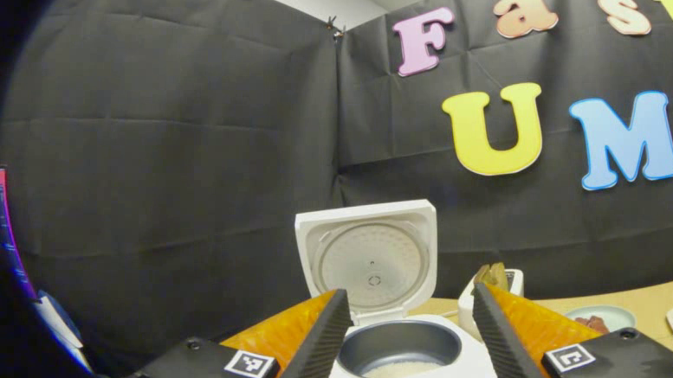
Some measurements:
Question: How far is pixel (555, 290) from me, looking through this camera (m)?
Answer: 0.636 m

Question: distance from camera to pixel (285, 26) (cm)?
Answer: 113.1 cm

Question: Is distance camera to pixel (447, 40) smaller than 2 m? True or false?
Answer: true

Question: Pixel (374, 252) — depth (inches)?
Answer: 19.9 in

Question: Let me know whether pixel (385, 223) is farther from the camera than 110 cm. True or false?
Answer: false

